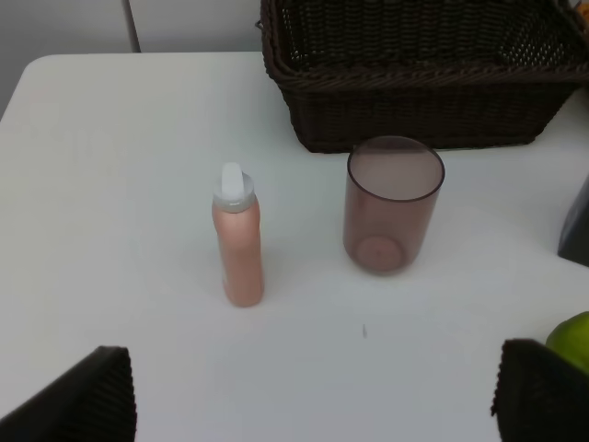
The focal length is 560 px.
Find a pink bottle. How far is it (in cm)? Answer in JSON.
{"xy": [237, 239], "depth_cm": 38.1}
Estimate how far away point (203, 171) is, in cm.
54.0
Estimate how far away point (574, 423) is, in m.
0.088
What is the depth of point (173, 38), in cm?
67.6
